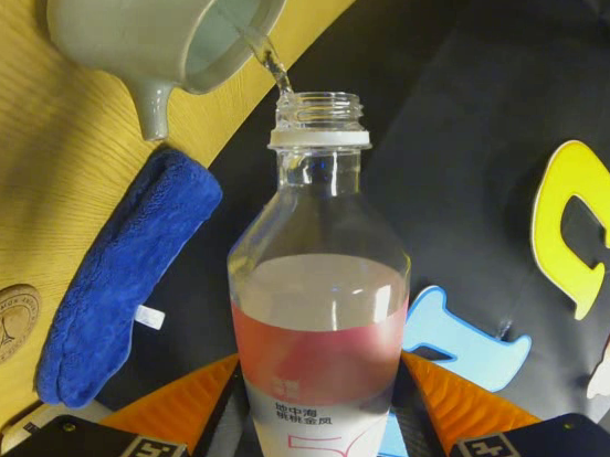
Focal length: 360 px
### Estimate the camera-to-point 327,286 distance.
Roughly 8.6 cm.

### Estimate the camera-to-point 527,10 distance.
Roughly 40.3 cm.

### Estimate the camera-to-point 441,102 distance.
Roughly 47.7 cm.

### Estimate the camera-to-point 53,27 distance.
Roughly 8.0 cm.

